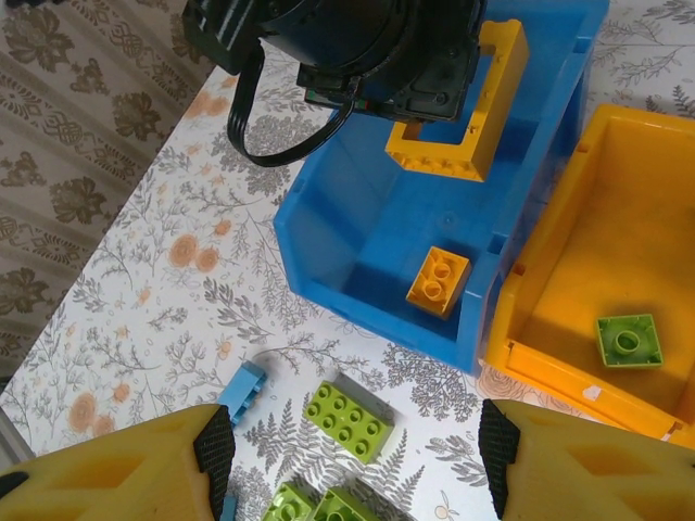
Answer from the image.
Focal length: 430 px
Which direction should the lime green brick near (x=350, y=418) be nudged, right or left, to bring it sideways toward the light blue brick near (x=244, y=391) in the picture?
left
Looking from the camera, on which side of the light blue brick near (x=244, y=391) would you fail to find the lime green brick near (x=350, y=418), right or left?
left
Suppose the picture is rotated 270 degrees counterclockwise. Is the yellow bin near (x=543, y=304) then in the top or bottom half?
bottom
